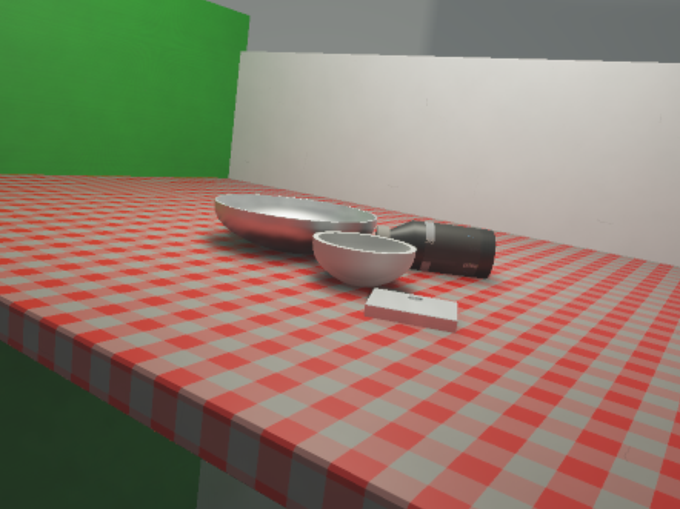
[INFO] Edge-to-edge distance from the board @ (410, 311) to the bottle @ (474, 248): 12.3 centimeters
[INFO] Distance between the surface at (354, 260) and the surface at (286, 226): 10.3 centimeters
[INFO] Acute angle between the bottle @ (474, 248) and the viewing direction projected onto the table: 88°
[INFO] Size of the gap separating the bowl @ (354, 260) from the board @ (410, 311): 1.6 centimeters
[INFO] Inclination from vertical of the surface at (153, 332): 90°
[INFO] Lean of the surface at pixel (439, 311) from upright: 88°
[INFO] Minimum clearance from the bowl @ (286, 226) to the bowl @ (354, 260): 0.6 centimeters
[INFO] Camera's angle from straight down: 79°
